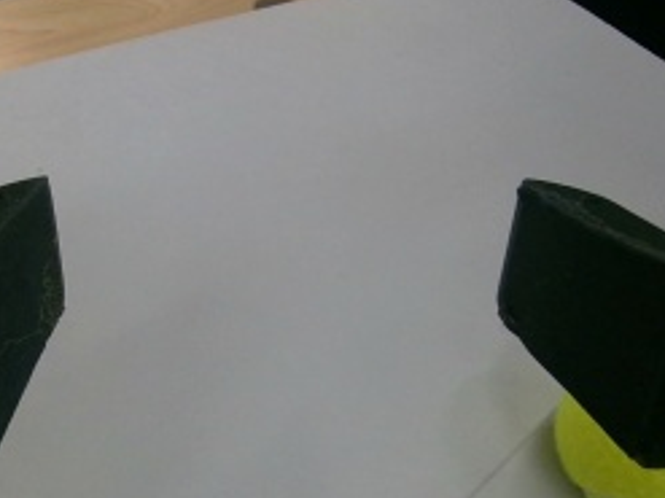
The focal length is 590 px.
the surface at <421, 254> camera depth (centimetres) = 29.9
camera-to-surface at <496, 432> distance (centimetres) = 24.9
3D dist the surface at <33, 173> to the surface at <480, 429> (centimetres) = 22.8
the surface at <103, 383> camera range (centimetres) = 20.7
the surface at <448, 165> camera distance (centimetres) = 35.3
